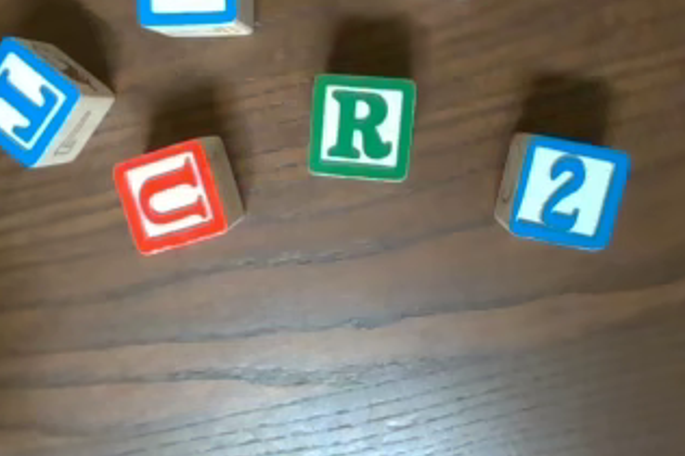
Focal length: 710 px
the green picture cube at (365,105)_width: 29 millimeters
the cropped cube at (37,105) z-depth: 217 millimeters
